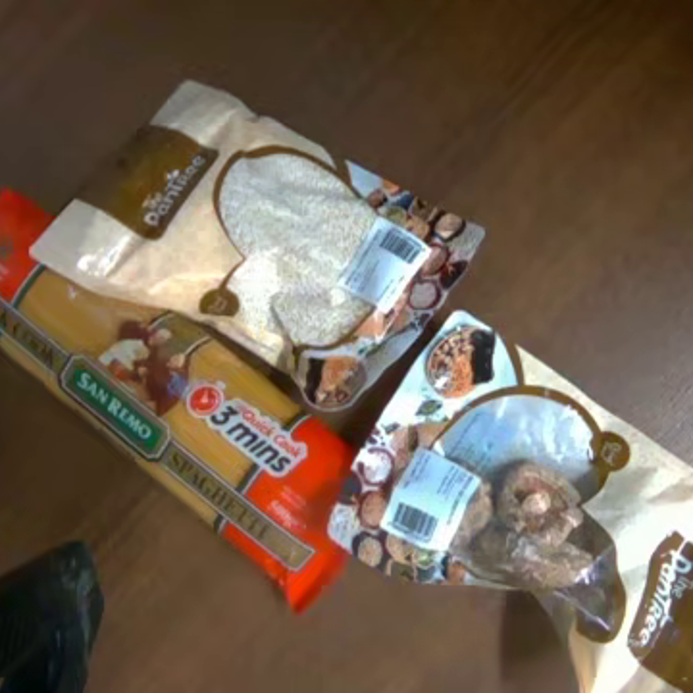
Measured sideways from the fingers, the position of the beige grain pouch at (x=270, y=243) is 3.3 in to the left.
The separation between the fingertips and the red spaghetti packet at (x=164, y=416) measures 11.6 in.
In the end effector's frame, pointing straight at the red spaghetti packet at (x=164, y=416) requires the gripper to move down.
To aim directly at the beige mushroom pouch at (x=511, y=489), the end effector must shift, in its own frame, down.
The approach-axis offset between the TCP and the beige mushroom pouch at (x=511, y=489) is 8.2 in.
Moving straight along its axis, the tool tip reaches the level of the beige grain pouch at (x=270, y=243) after 11.6 in.
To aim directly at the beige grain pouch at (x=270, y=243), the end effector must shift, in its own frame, down.
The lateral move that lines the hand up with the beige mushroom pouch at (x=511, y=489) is 2.2 in to the right.
